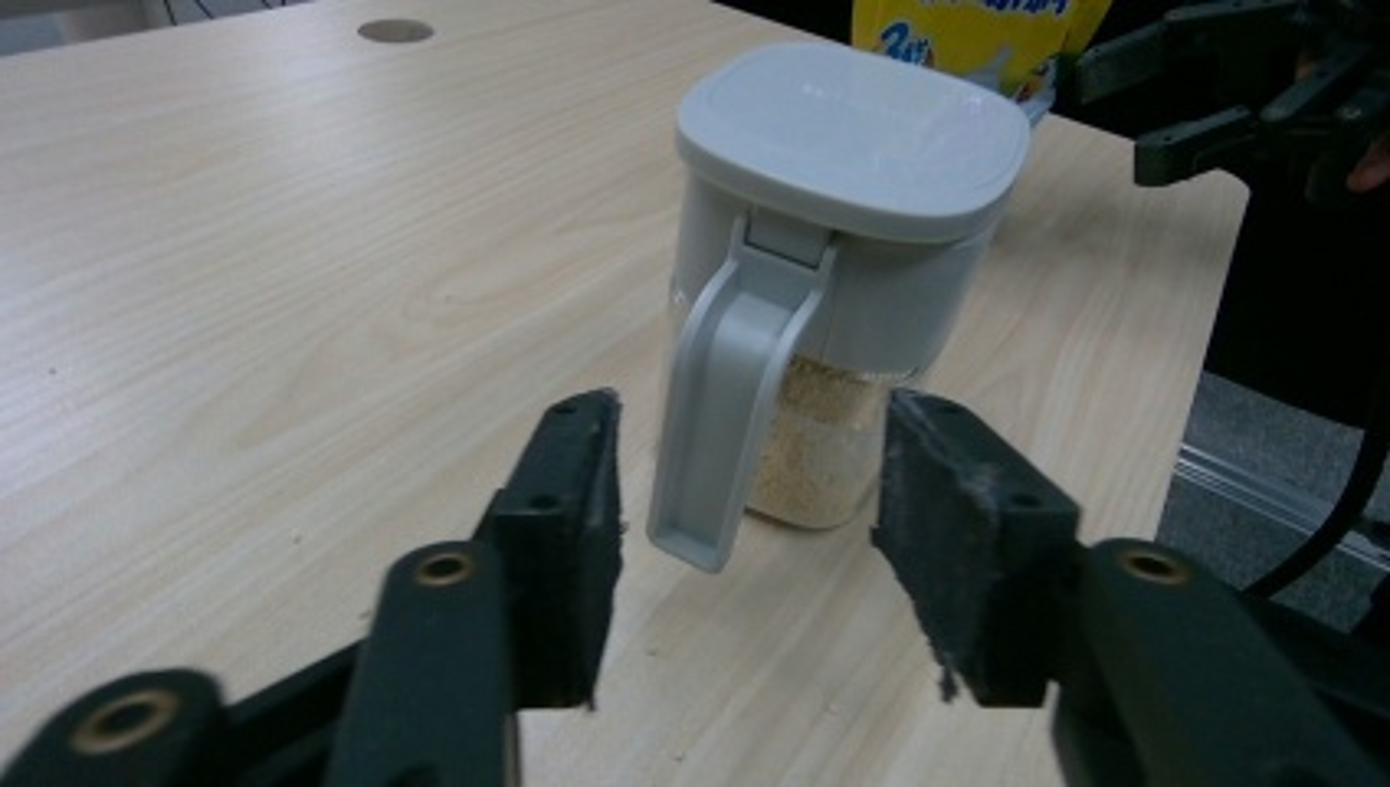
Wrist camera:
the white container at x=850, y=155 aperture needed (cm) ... 7
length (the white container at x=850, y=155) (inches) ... 5
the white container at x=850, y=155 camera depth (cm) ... 15
